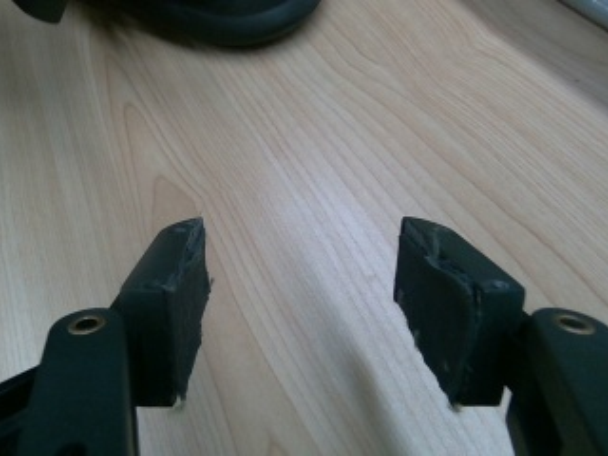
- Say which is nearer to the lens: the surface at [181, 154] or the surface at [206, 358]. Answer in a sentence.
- Comparing the surface at [181, 154] and the surface at [206, 358], the smaller distance from the camera belongs to the surface at [206, 358].
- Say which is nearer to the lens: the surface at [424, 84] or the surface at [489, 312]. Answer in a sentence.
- Comparing the surface at [424, 84] and the surface at [489, 312], the smaller distance from the camera belongs to the surface at [489, 312].
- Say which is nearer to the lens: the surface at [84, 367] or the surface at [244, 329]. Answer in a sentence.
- Comparing the surface at [84, 367] and the surface at [244, 329], the smaller distance from the camera belongs to the surface at [84, 367].
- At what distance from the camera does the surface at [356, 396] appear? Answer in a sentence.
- The surface at [356, 396] lies at roughly 14.4 centimetres from the camera.
